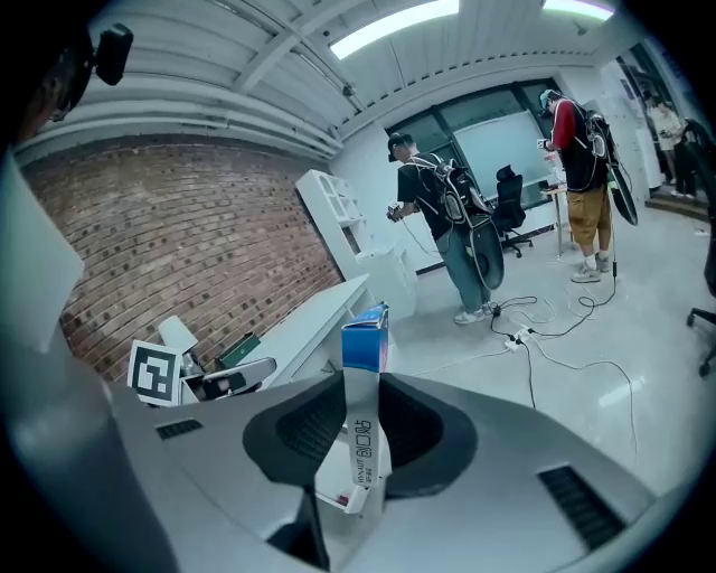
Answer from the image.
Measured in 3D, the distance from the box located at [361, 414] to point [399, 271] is one hundred eighty-nine centimetres.
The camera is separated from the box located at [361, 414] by ten centimetres.
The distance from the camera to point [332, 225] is one hundred eighty-nine centimetres.
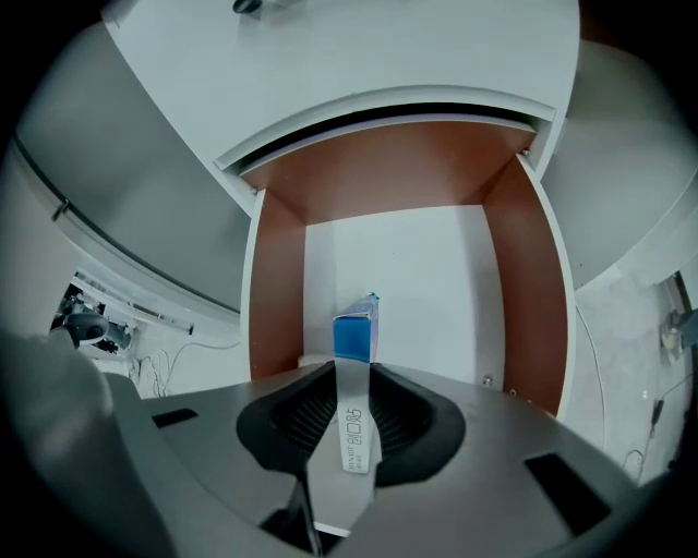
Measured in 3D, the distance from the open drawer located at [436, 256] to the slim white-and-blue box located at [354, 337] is sixteen centimetres.
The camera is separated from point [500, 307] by seventeen centimetres.
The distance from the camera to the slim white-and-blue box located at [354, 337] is ten centimetres.
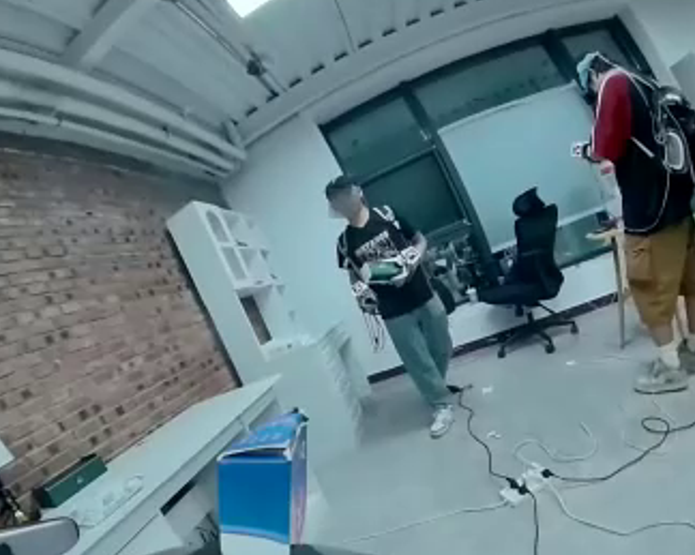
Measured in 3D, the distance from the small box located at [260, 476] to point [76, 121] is two hundred forty-eight centimetres.
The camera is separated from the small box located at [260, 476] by eight centimetres.
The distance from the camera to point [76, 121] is one hundred sixty-two centimetres.
